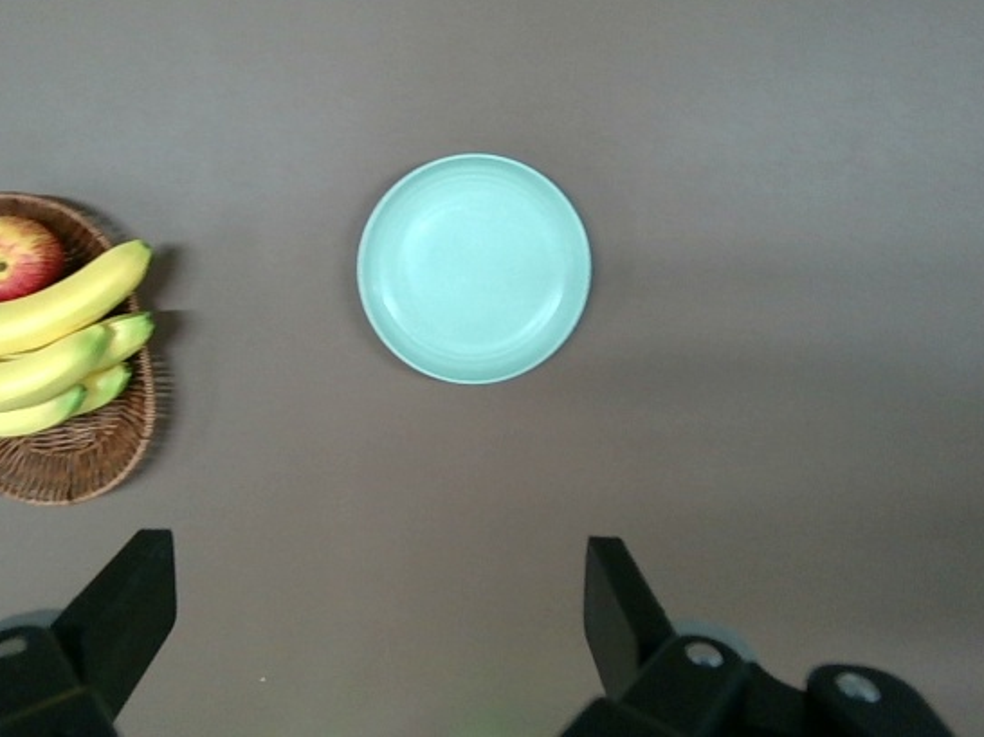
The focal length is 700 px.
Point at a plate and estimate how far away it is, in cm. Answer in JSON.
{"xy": [474, 263], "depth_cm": 62.2}
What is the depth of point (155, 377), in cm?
64.3
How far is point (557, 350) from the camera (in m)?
0.639
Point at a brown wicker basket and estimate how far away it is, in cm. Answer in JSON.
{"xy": [72, 462], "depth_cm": 64.3}
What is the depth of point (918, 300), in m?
0.634
